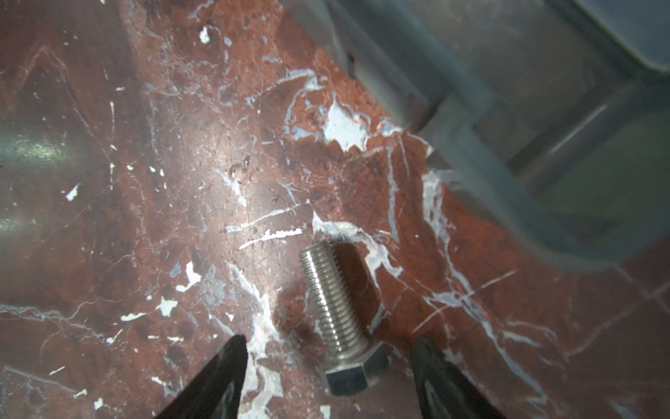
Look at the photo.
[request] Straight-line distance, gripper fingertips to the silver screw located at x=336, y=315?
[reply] 0.7in
